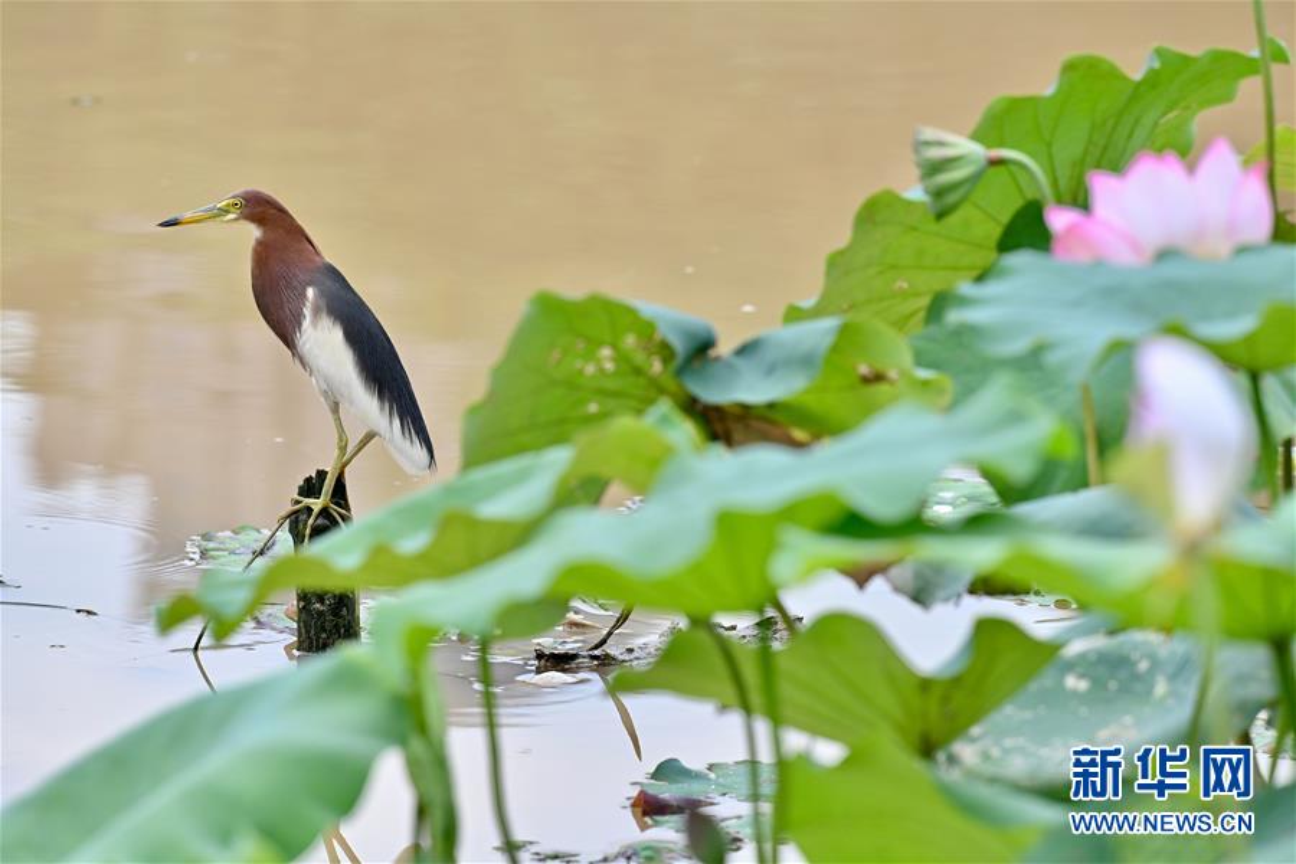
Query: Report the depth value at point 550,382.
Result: 269 cm.
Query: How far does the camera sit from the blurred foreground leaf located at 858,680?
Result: 246 cm.
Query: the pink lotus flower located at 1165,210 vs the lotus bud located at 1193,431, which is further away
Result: The pink lotus flower.
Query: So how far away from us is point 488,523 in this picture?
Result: 233 cm.
